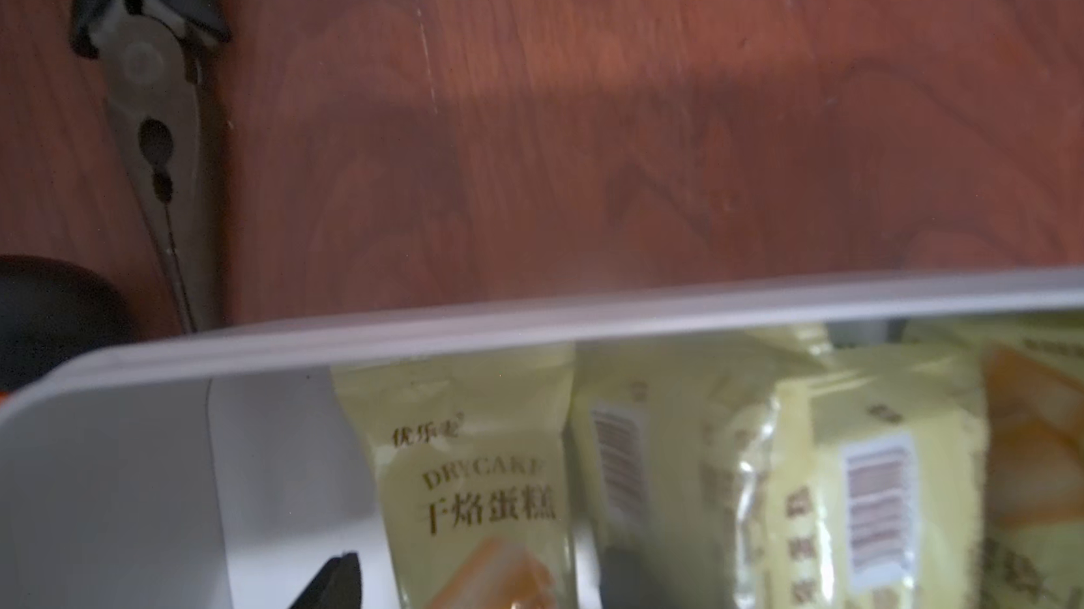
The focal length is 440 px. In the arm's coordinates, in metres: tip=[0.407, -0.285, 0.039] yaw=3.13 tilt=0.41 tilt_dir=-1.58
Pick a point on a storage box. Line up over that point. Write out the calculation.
Storage box: at (161, 486)
Going straight down, the gripper lands at: (486, 559)
Offset right in the image ≈ -0.071 m
Offset up in the image ≈ 0.015 m
Image right, in the arm's axes = (cos(yaw), sin(yaw)) = (cos(3.13), sin(3.13)) = (-1.000, 0.012)
Image up, in the arm's axes = (-sin(yaw), cos(yaw)) = (-0.012, -1.000)
Move = offset right × image right + offset up × image up = -0.071 × (-1.000, 0.012) + 0.015 × (-0.012, -1.000) = (0.071, -0.016) m
Goal = tip + move = (0.407, -0.285) + (0.071, -0.016) = (0.478, -0.301) m
Length of the move = √(0.071² + (-0.016)²) = 0.073 m
Lined up before moving (within 0.02 m)? 0.073 ≥ 0.02, so no
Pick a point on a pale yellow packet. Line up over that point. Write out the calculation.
Pale yellow packet: at (457, 421)
Going straight down, the gripper lands at: (486, 559)
Offset right in the image ≈ -0.006 m
Offset up in the image ≈ 0.028 m
Image right, in the arm's axes = (cos(yaw), sin(yaw)) = (cos(3.13), sin(3.13)) = (-1.000, 0.012)
Image up, in the arm's axes = (-sin(yaw), cos(yaw)) = (-0.012, -1.000)
Move = offset right × image right + offset up × image up = -0.006 × (-1.000, 0.012) + 0.028 × (-0.012, -1.000) = (0.006, -0.028) m
Goal = tip + move = (0.407, -0.285) + (0.006, -0.028) = (0.413, -0.313) m
Length of the move = √(0.006² + (-0.028)²) = 0.029 m
Lined up before moving (within 0.02 m)? 0.029 ≥ 0.02, so no
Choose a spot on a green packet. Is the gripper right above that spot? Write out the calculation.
Green packet: at (783, 467)
Going straight down, the gripper lands at: (486, 559)
Offset right in the image ≈ 0.050 m
Offset up in the image ≈ 0.028 m
Image right, in the arm's axes = (cos(yaw), sin(yaw)) = (cos(3.13), sin(3.13)) = (-1.000, 0.012)
Image up, in the arm's axes = (-sin(yaw), cos(yaw)) = (-0.012, -1.000)
Move = offset right × image right + offset up × image up = 0.050 × (-1.000, 0.012) + 0.028 × (-0.012, -1.000) = (-0.050, -0.027) m
Goal = tip + move = (0.407, -0.285) + (-0.050, -0.027) = (0.357, -0.312) m
Length of the move = √((-0.050)² + (-0.027)²) = 0.057 m
Lined up (within 0.02 m)? 0.057 ≥ 0.02, so no
